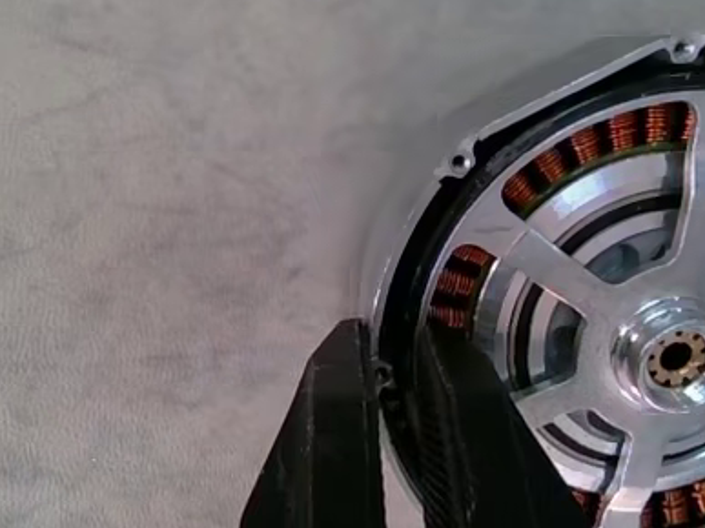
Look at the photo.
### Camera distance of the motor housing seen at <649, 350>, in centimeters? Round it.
10 cm

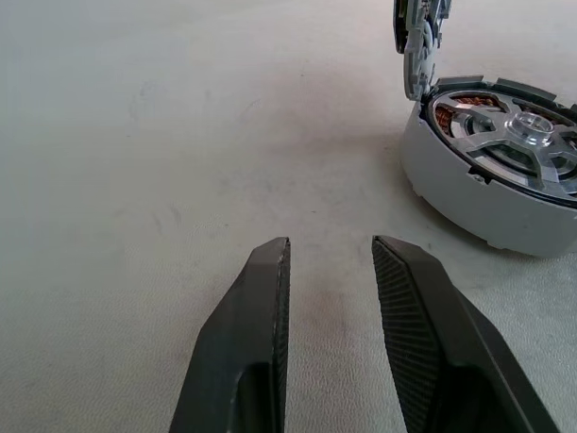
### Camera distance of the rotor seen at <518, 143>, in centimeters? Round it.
14 cm

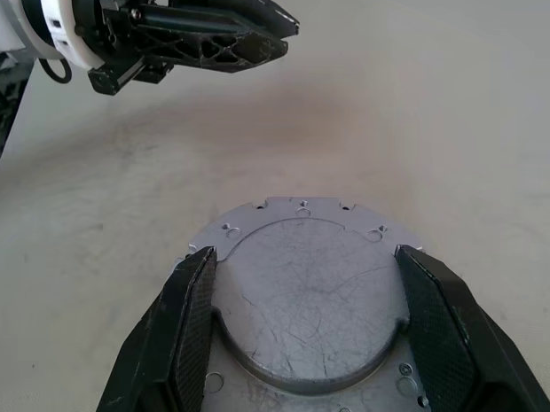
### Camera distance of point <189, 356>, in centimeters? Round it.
7 cm

